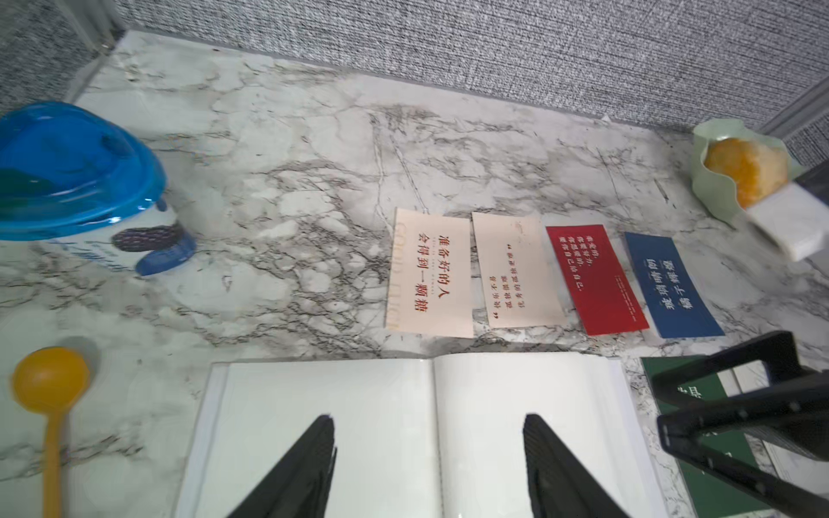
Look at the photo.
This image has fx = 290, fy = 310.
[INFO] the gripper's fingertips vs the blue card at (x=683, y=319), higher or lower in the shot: lower
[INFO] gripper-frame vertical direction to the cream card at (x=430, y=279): down
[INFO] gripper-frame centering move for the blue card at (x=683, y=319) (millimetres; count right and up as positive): (323, -131)
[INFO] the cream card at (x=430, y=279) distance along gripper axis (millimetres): 211
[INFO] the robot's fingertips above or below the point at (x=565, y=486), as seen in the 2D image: above
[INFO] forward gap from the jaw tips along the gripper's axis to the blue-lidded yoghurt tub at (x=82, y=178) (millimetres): 125
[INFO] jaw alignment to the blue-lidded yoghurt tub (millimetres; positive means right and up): (-217, 50)
